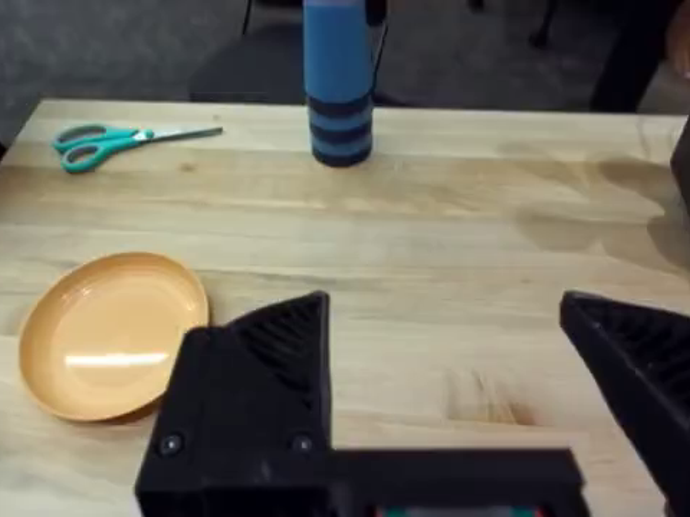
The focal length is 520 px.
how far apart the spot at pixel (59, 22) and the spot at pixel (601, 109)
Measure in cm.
245.7 centimetres
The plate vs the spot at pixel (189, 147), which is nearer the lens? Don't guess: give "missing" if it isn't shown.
the plate
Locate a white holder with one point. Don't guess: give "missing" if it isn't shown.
missing
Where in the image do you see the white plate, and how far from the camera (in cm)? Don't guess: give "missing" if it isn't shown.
missing
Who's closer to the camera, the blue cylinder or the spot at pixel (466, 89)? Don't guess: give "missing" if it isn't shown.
the blue cylinder
